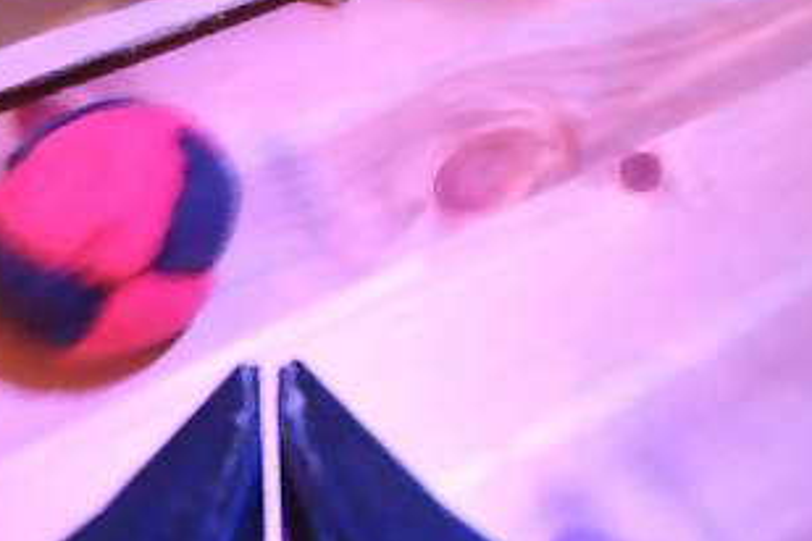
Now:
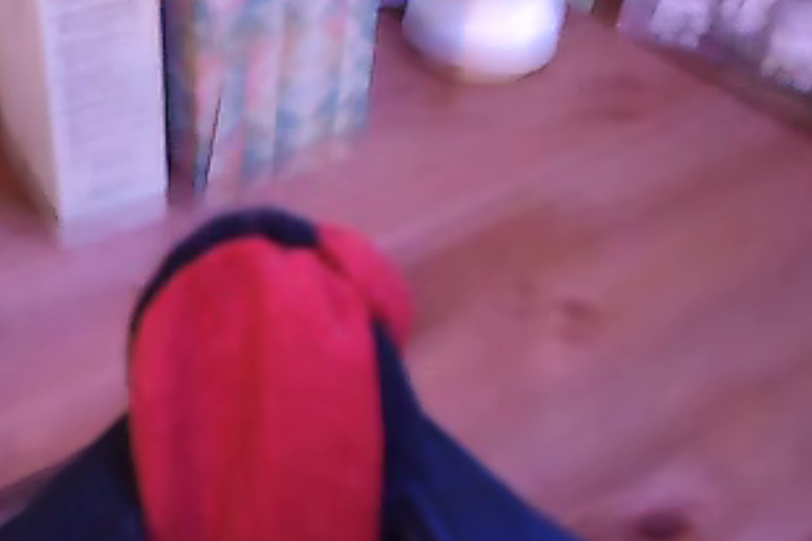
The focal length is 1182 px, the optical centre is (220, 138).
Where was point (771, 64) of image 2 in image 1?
out of view
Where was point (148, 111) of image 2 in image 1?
out of view
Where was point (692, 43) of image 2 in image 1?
out of view
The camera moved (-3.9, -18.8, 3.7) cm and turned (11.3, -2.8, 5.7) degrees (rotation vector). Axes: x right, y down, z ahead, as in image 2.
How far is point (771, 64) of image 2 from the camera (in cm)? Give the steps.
In image 1: out of view, so can't triangulate
Depth by eye ~ 54.0 cm
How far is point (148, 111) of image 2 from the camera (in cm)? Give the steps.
In image 1: out of view, so can't triangulate
Depth by eye ~ 44.2 cm
